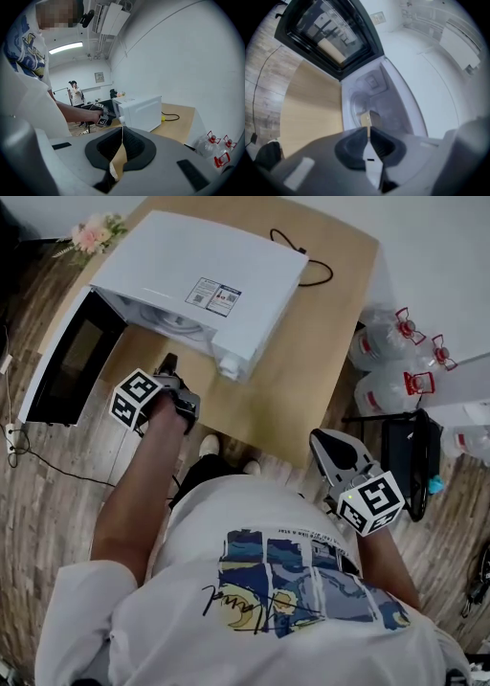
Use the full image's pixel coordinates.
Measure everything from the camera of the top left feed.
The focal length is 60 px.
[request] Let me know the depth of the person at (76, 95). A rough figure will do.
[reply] 1.62 m
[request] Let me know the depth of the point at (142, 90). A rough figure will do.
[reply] 1.33 m
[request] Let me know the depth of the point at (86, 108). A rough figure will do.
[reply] 0.56 m
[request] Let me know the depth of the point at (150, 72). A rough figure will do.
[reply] 0.99 m
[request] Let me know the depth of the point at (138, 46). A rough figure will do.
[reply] 1.00 m
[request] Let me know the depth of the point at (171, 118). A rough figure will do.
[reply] 0.44 m
